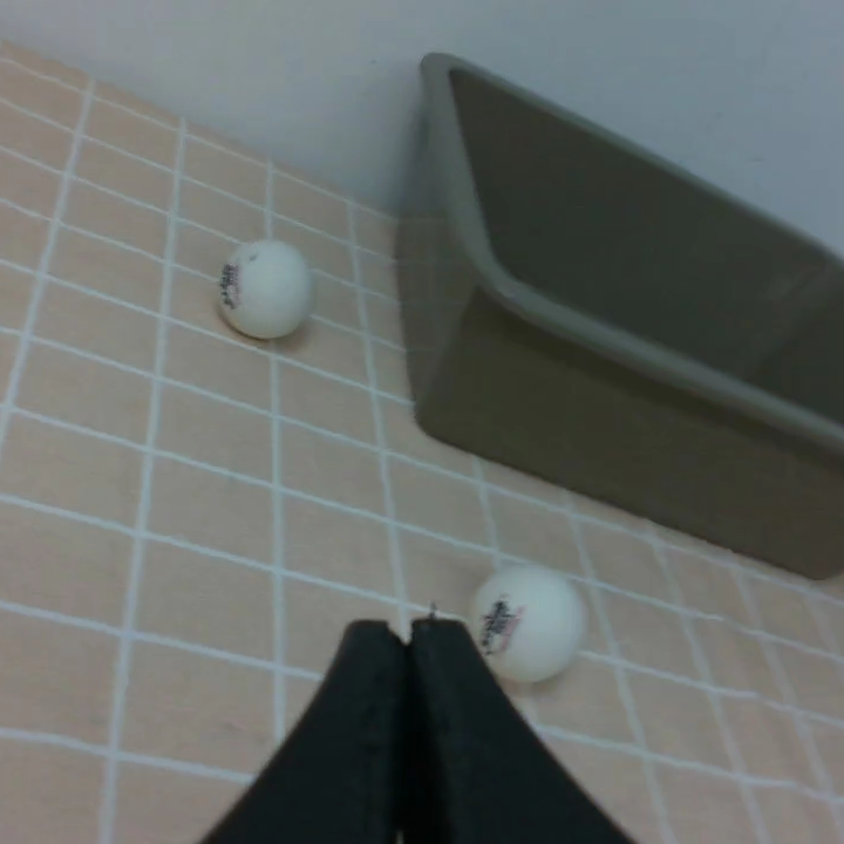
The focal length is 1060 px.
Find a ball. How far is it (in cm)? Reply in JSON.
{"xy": [526, 623], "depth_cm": 34.4}
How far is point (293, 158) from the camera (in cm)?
57.8
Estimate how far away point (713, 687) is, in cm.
42.7
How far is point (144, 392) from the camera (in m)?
0.379
